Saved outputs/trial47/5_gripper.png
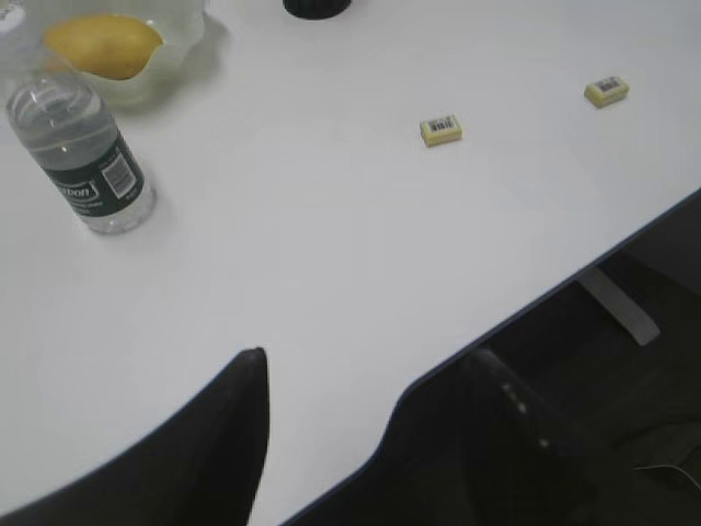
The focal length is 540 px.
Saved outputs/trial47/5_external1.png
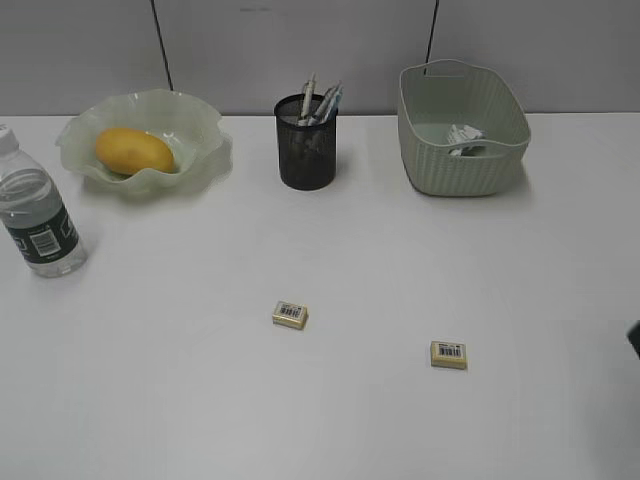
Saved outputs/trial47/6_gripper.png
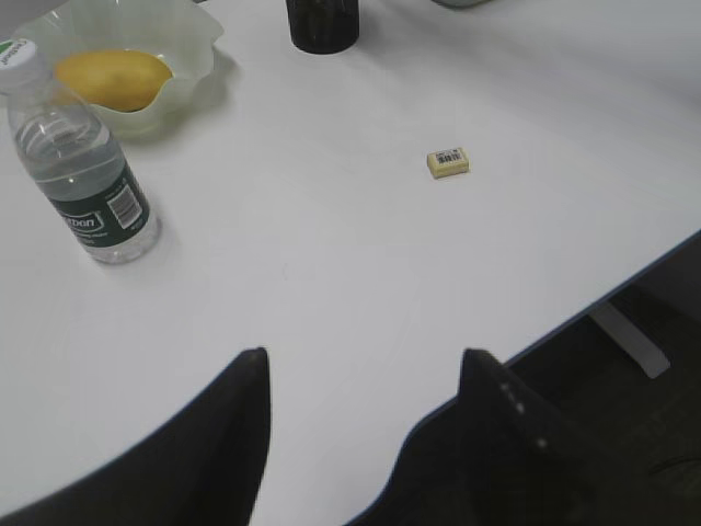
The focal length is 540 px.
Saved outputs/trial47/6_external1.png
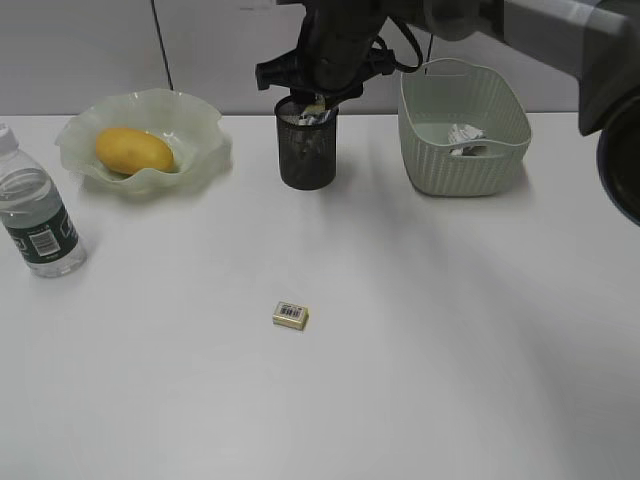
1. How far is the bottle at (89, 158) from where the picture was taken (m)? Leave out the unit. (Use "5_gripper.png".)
0.367
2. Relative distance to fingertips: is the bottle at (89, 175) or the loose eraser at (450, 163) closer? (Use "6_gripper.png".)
bottle
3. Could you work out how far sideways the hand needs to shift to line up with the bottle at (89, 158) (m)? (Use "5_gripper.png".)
0.181 left
